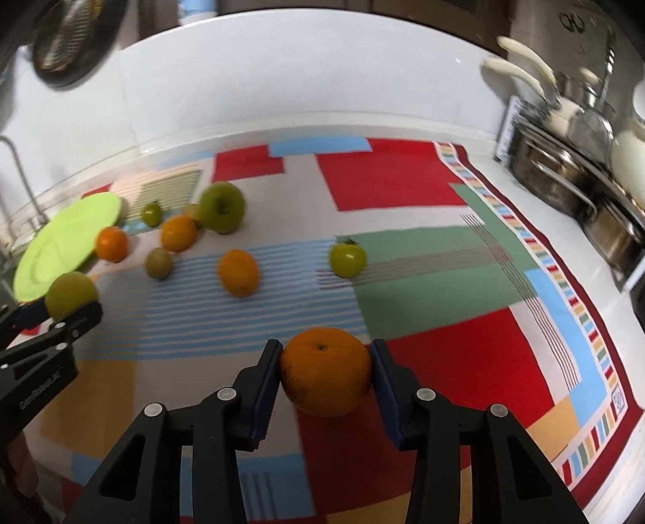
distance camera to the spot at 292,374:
9.2 cm.
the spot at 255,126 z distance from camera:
35.4 cm.
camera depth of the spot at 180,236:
20.6 cm.
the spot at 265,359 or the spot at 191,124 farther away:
The spot at 191,124.
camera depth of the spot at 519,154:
36.8 cm.
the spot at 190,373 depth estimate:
13.9 cm.
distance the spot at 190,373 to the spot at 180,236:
12.4 cm.
